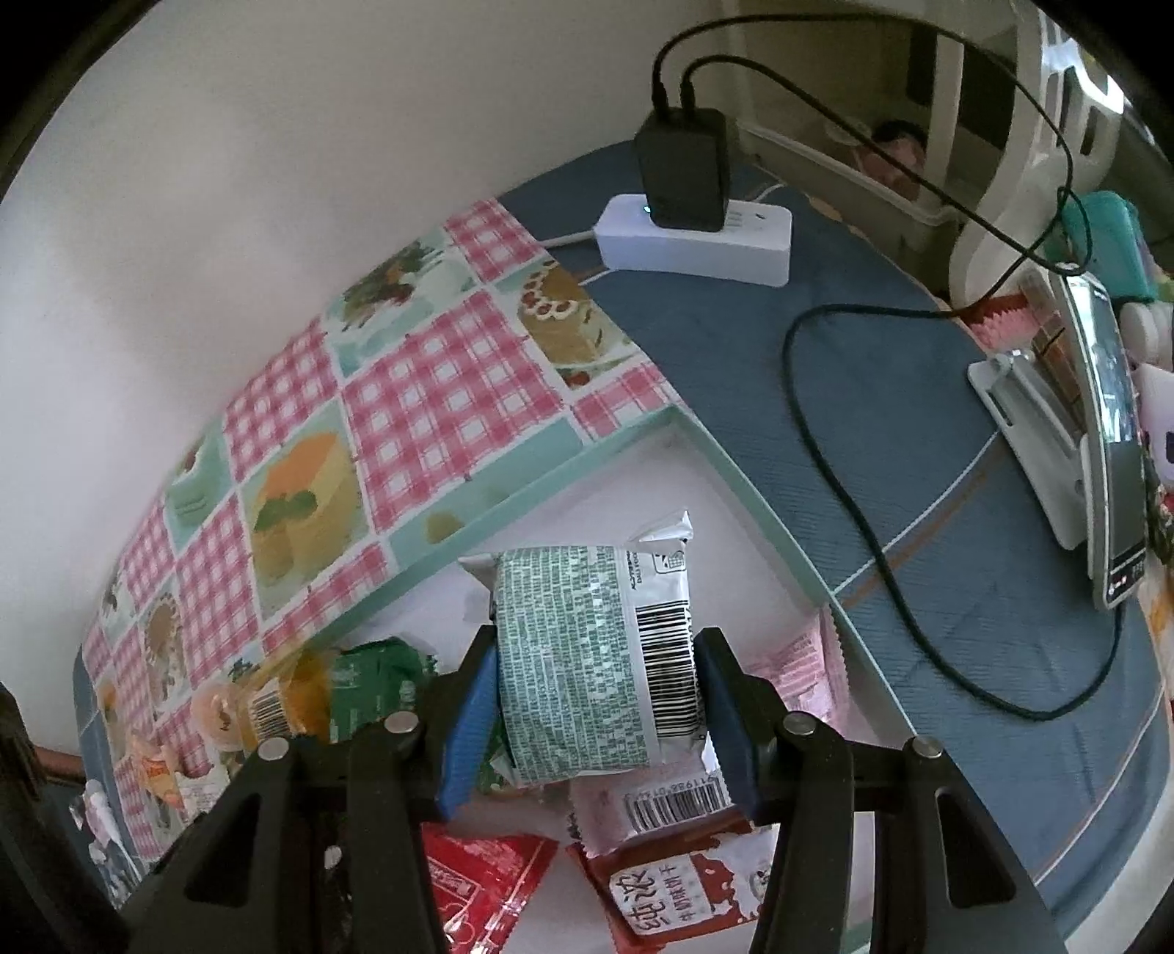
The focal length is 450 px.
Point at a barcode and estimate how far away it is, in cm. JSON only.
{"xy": [662, 624], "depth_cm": 10.3}
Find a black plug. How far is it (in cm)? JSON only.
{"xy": [682, 150], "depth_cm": 16.0}
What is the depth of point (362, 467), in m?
0.247
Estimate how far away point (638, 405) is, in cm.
21.3
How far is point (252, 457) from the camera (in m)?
0.275
